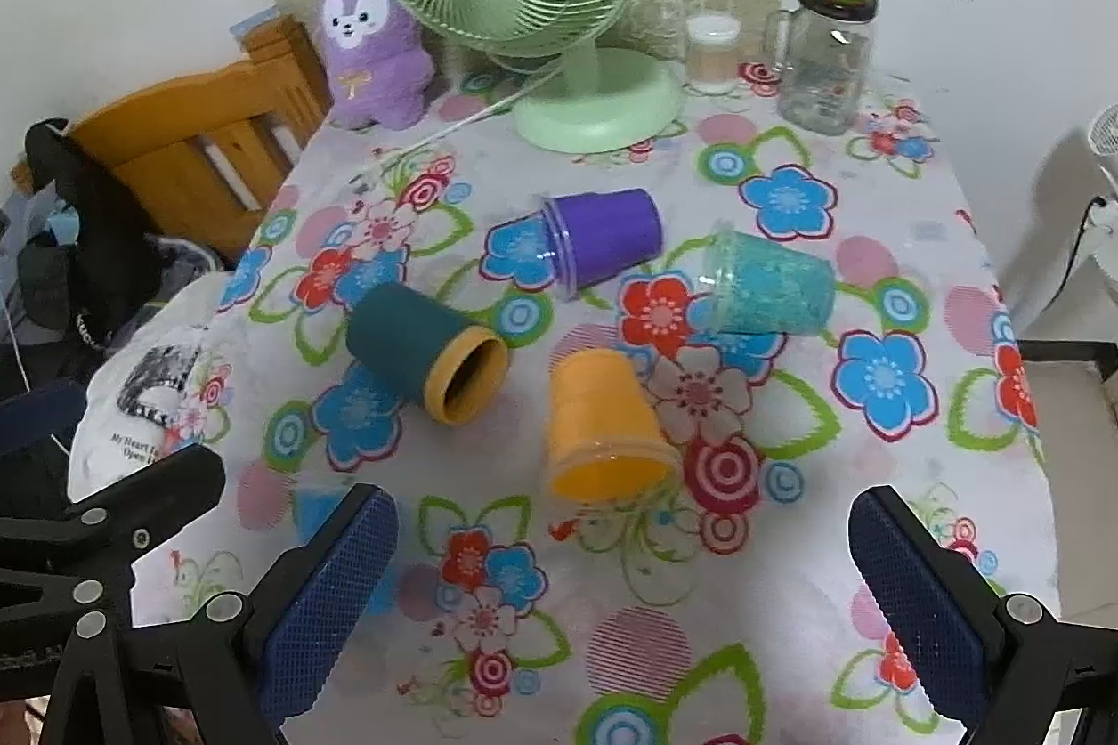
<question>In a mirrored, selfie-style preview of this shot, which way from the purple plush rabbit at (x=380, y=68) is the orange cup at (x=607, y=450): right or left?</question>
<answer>left</answer>
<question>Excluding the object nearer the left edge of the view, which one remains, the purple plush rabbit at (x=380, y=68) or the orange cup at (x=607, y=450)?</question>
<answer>the orange cup</answer>
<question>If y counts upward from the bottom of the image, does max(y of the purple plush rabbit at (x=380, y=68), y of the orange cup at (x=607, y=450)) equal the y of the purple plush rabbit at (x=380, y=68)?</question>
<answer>yes</answer>
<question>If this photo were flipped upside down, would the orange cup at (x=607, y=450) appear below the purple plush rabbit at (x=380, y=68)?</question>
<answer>no</answer>
